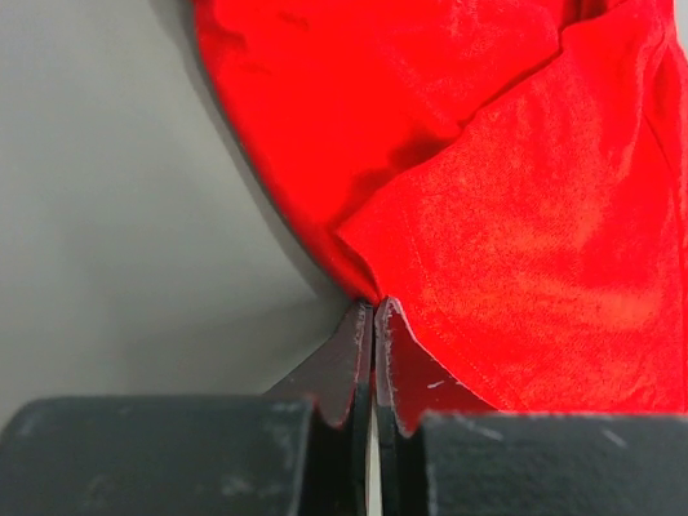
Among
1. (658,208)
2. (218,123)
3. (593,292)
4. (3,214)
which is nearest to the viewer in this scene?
(3,214)

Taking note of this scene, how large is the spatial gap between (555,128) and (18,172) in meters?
0.164

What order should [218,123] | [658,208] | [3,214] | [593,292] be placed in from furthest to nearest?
1. [658,208]
2. [593,292]
3. [218,123]
4. [3,214]

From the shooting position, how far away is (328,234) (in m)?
0.137

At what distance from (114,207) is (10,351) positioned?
36mm

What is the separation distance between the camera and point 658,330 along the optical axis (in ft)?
0.674

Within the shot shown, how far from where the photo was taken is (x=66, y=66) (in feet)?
0.362

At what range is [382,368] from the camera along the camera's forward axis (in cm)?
9.3

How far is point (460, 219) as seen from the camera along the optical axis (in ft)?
0.513

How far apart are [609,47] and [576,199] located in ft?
0.223

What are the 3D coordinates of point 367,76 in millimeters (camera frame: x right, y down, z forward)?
(7, -52, 143)

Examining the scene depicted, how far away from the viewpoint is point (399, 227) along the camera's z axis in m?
0.146

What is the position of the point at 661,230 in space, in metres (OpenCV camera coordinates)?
(0.138, -0.012, 0.210)

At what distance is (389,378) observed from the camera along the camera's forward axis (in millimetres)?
87

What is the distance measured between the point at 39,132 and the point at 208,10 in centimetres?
4.8

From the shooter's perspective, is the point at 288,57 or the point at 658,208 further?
the point at 658,208

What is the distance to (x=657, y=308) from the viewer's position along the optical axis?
20.5 centimetres

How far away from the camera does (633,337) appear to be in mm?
197

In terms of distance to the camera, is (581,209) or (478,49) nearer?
(478,49)

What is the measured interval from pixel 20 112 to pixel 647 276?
22.0 cm

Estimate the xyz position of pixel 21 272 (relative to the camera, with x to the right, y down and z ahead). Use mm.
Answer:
(-66, 3, 106)

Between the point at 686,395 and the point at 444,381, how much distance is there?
0.188 metres

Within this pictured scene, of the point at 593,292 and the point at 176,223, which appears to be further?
the point at 593,292
